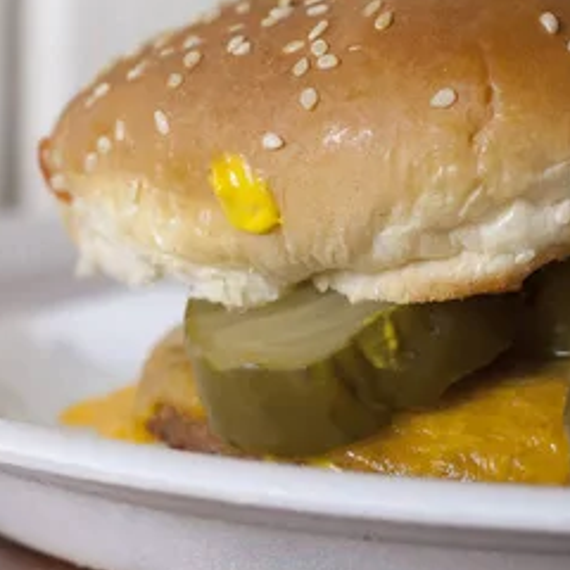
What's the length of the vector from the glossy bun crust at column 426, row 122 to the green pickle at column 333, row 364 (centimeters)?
3.4
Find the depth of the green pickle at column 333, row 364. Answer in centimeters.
33.2
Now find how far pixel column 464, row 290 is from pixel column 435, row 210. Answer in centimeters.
1.2
